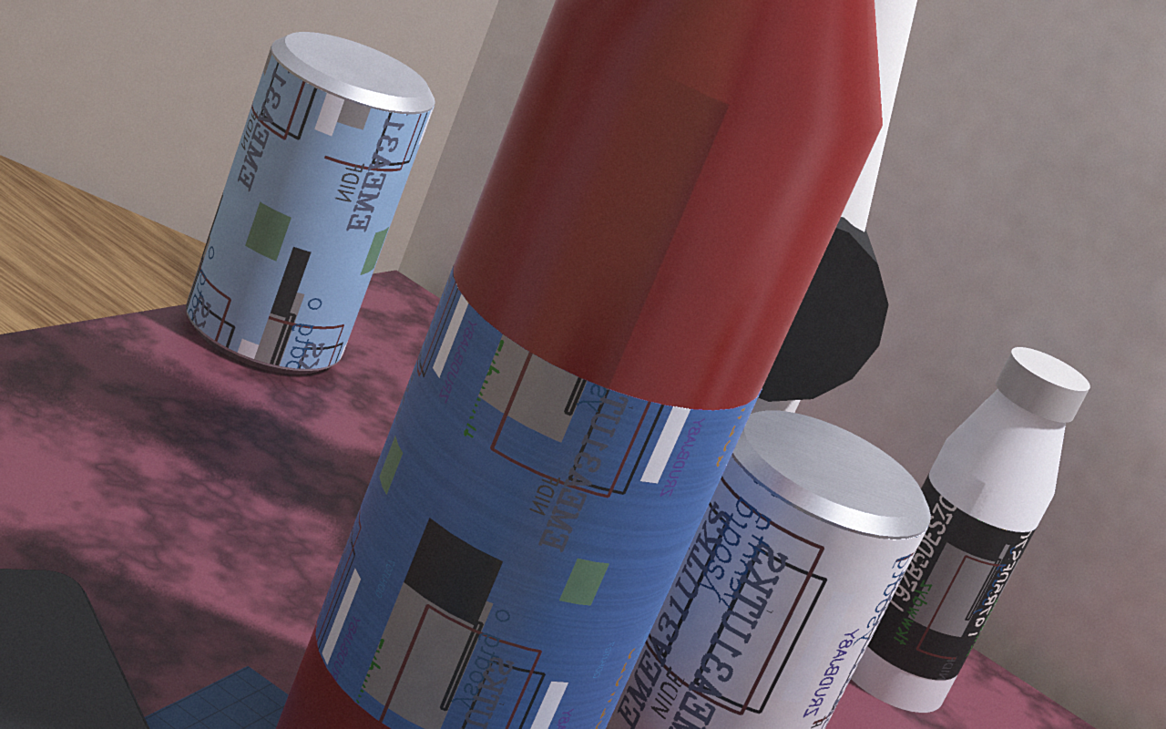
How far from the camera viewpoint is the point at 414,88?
0.78 meters

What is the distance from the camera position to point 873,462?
2.001 feet

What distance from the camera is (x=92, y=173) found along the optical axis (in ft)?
10.51

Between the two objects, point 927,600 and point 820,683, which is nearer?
point 820,683

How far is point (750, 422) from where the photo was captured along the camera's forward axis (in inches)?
23.69

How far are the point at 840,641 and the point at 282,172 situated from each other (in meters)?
0.30

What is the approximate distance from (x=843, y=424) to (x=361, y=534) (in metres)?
0.35

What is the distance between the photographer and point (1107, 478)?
0.79m

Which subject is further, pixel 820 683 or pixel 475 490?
pixel 820 683

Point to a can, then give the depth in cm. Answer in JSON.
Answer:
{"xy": [308, 202], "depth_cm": 76.4}

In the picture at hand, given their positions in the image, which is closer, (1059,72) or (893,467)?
(893,467)

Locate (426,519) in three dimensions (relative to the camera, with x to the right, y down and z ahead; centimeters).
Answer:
(-4.0, 4.0, 52.2)

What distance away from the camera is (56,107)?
10.420ft

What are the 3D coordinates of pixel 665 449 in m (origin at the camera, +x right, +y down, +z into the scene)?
(0.021, 0.021, 0.507)

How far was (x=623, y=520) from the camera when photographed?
514 millimetres

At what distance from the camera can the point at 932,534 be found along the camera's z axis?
0.72 metres

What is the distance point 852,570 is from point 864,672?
178 millimetres

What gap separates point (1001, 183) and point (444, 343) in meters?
0.35
